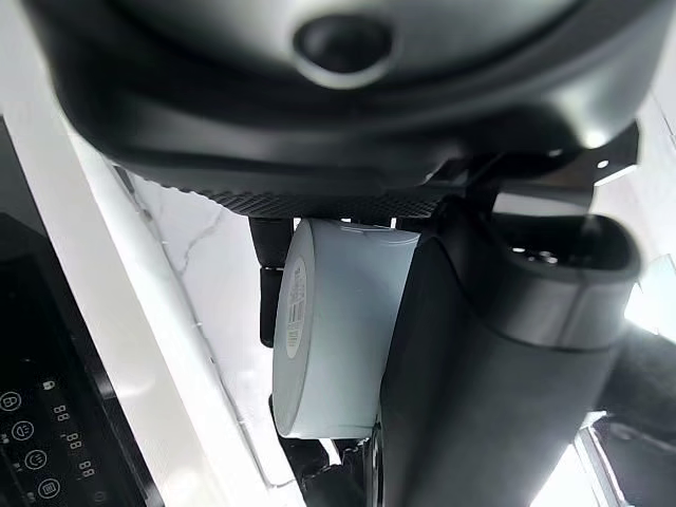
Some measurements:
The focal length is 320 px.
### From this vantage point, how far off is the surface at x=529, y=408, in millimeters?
around 62 mm

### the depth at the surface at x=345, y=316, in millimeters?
around 86 mm

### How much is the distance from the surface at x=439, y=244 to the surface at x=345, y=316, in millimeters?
around 33 mm

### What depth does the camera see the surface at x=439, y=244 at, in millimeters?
around 68 mm

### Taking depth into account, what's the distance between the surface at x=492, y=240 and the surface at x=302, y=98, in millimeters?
around 39 mm

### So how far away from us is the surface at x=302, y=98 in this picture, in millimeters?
around 50 mm

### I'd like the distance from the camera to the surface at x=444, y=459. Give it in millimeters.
around 68 mm

